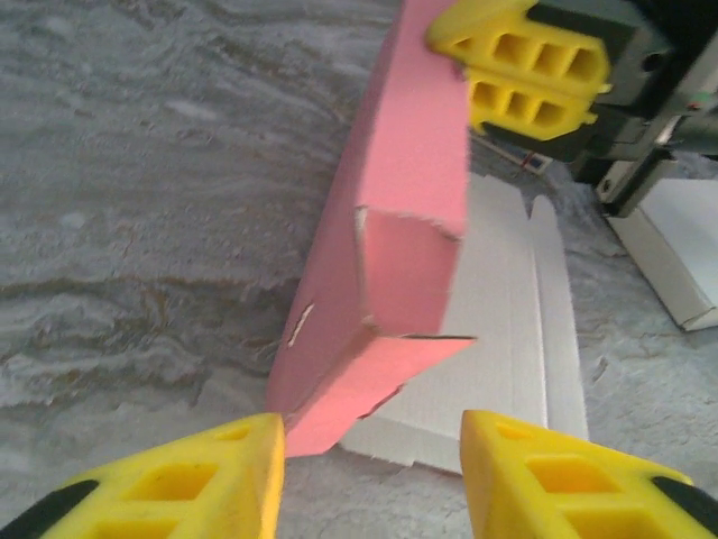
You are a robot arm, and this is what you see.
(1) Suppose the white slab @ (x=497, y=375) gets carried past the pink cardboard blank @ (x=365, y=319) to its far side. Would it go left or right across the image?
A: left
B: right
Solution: A
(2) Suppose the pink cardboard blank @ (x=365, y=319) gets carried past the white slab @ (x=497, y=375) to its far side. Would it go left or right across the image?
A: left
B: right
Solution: B
